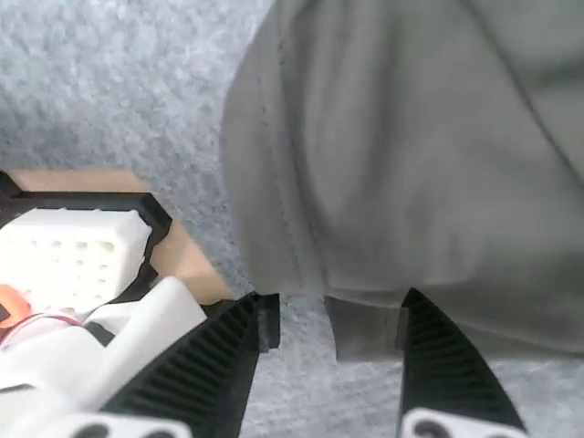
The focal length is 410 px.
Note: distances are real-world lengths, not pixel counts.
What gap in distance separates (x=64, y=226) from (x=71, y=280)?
0.070ft

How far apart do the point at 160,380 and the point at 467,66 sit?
0.103m

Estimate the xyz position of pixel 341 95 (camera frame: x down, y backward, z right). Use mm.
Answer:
(-34, -114, 11)

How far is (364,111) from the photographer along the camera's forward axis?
0.114 m

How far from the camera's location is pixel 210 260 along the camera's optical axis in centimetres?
15.6

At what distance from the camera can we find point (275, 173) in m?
0.129

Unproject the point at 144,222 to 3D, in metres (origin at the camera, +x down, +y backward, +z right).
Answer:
(0.001, -0.151, -0.057)

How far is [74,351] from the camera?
0.122 meters

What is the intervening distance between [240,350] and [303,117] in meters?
0.066

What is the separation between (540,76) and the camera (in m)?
0.101

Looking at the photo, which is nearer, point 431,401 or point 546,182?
point 431,401

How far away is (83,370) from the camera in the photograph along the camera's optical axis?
0.118 metres

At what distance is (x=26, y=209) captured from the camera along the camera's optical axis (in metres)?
0.155

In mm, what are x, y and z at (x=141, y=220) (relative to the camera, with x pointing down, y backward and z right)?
(0, -150, -58)

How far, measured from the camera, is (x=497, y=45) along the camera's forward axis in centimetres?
10.0

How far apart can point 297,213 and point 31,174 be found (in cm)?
10.5

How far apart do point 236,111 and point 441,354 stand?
0.087m

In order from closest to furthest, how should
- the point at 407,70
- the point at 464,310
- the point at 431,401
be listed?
the point at 431,401 → the point at 407,70 → the point at 464,310

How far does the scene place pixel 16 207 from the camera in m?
0.155

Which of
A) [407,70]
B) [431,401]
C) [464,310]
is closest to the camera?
[431,401]

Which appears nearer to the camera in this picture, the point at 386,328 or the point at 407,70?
the point at 407,70

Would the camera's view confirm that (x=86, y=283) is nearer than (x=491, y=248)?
No

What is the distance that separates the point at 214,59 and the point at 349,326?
0.102m
